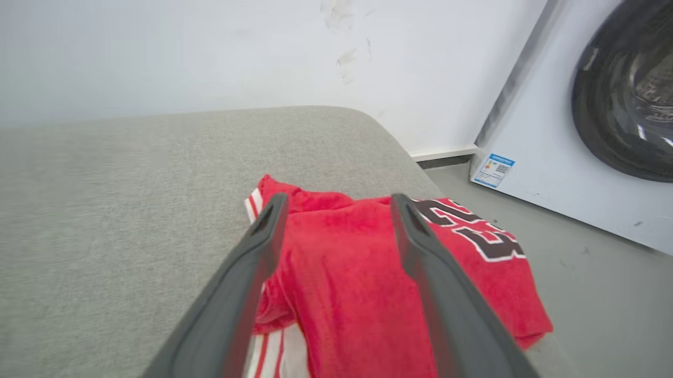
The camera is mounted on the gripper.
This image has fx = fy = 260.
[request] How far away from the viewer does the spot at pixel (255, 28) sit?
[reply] About 47.2 cm.
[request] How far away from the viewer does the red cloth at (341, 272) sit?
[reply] About 15.7 cm.
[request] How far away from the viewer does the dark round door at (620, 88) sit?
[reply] About 52.2 cm.
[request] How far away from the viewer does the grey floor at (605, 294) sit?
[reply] About 60.6 cm.
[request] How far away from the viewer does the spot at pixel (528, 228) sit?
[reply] About 75.7 cm.
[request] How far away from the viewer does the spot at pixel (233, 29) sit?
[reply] About 46.3 cm.
